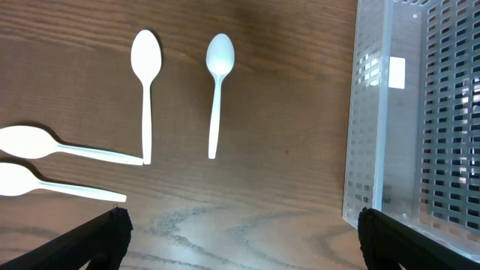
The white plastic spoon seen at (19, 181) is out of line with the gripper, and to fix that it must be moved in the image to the right.
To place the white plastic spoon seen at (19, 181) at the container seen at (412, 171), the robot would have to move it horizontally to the right in the image.
